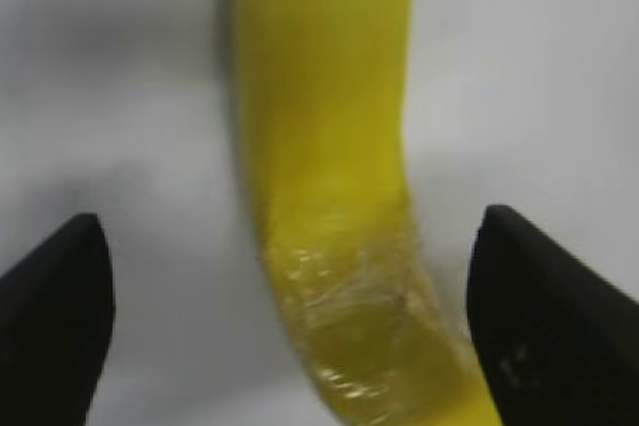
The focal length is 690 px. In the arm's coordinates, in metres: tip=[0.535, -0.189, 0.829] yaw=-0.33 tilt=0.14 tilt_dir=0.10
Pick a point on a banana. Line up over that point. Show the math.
Banana: at (335, 191)
Where the gripper would land: (285, 229)
Offset right in the image ≈ 0.010 m
Offset up in the image ≈ 0.007 m
Image right, in the arm's axes = (cos(yaw), sin(yaw)) = (cos(-0.33), sin(-0.33)) = (0.946, -0.324)
Image up, in the arm's axes = (-sin(yaw), cos(yaw)) = (0.324, 0.946)
Move = offset right · image right + offset up · image up = 0.010 · (0.946, -0.324) + 0.007 · (0.324, 0.946) = (0.012, 0.003) m
New position = tip + move = (0.535, -0.189) + (0.012, 0.003) = (0.547, -0.186) m
Length of the move = √(0.012² + 0.003²) = 0.012 m
Lined up before moving (within 0.02 m)? 0.012 < 0.02, so yes
